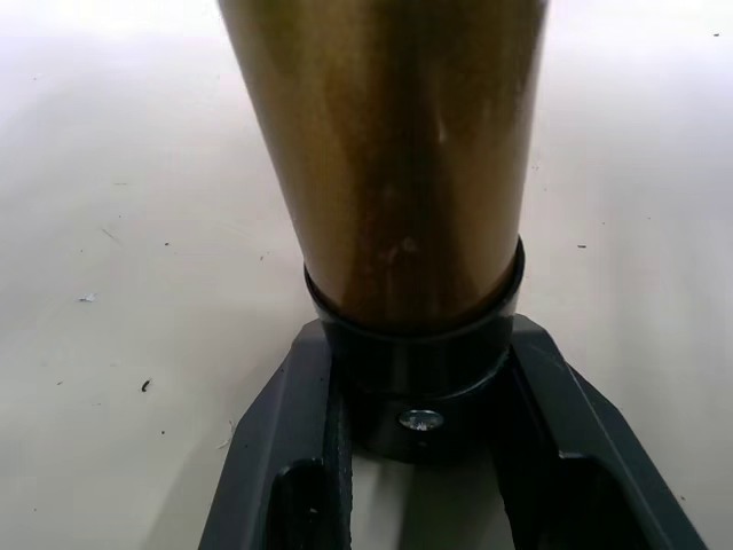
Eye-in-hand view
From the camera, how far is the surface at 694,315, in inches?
That's 4.1 inches.
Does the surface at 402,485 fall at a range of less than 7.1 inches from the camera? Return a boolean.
true
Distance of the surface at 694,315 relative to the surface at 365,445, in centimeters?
Close to 8.4 centimeters.
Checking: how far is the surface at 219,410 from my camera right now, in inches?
Depth: 3.7 inches.
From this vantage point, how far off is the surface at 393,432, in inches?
Around 2.9 inches.
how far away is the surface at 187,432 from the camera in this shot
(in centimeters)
The camera is 9.1 centimeters from the surface at 187,432.
